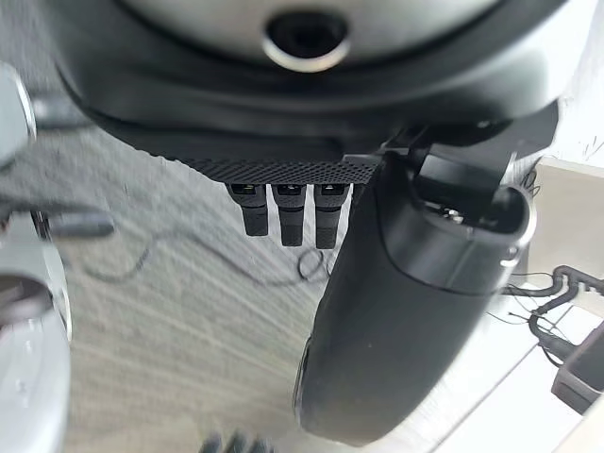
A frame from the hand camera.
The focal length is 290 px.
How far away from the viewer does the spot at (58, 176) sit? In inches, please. ~20.7 inches
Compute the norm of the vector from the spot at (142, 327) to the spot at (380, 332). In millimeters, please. ~831 millimeters
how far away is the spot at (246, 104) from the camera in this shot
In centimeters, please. ~4.8 centimeters
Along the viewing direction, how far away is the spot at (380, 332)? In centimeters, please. ~6.7 centimeters
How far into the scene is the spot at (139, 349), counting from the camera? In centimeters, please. ~74.7 centimeters
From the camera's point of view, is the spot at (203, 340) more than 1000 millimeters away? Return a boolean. false
